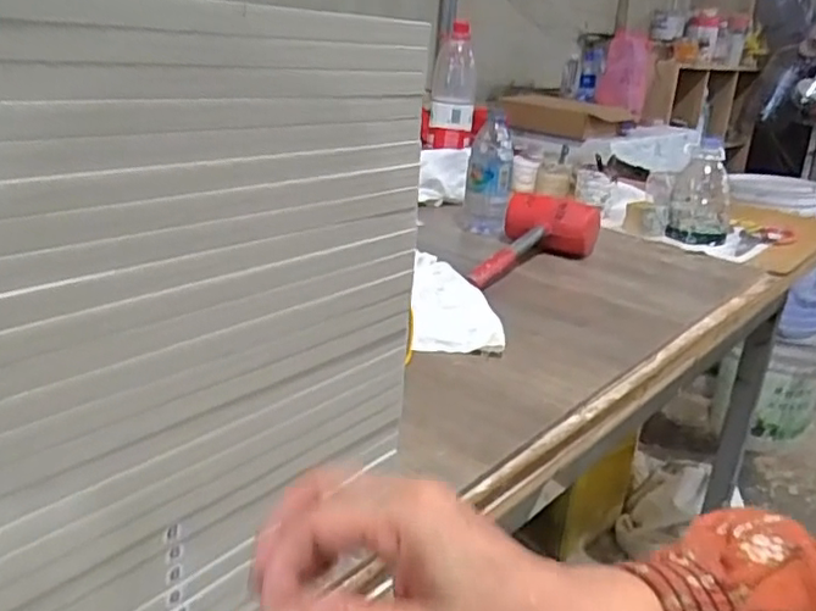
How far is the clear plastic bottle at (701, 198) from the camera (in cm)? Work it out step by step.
Opposite edges: (704, 138), (700, 244)
Real span ≈ 17.6 cm
Span in pixels = √((704 - 700)² + (244 - 138)²) = 106 px
Focal length ≈ 710 px
Depth = focal length × real span / span in pixels = 710 × 17.6 / 106 = 117.9 cm
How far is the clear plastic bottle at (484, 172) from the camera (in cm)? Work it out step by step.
Opposite edges: (497, 108), (482, 235)
Real span ≈ 19.9 cm
Span in pixels = √((497 - 482)² + (235 - 108)²) = 128 px
Depth = focal length × real span / span in pixels = 710 × 19.9 / 128 = 110.4 cm
